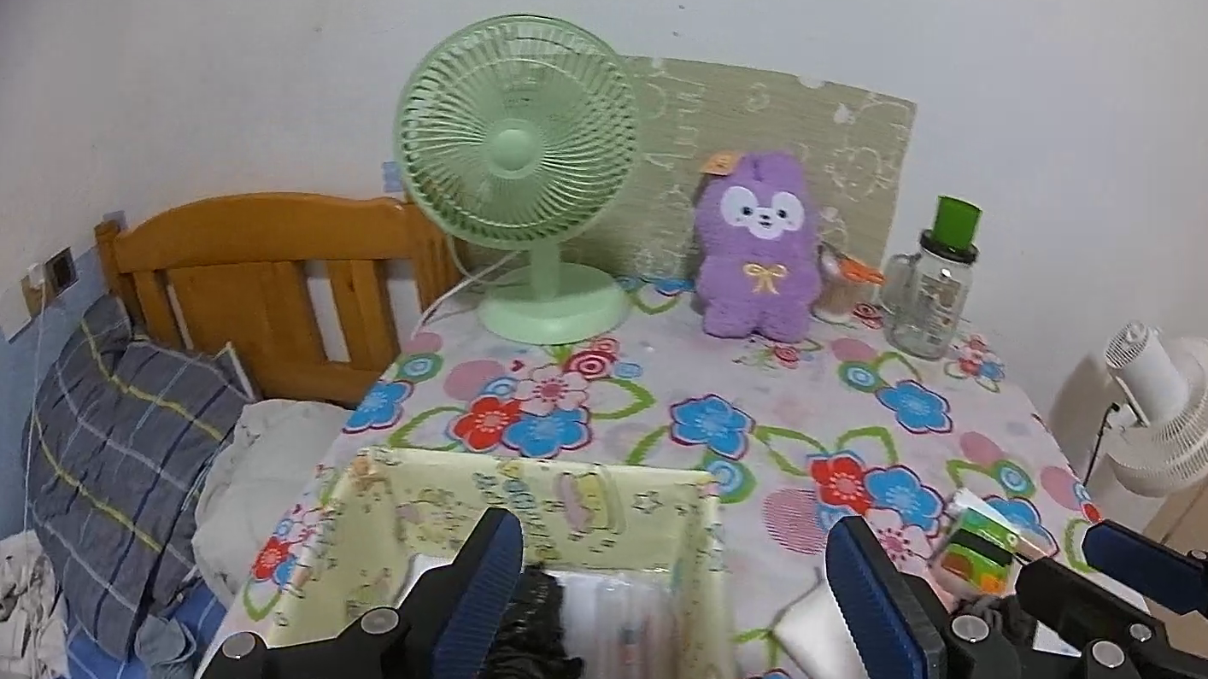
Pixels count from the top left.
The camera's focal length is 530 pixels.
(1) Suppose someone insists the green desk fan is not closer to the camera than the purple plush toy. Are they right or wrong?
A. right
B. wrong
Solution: B. wrong
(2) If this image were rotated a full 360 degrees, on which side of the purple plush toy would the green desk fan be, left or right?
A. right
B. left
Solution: B. left
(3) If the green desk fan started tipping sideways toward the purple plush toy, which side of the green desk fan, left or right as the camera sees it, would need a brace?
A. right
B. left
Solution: A. right
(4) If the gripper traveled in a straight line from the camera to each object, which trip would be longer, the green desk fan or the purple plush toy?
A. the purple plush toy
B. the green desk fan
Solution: A. the purple plush toy
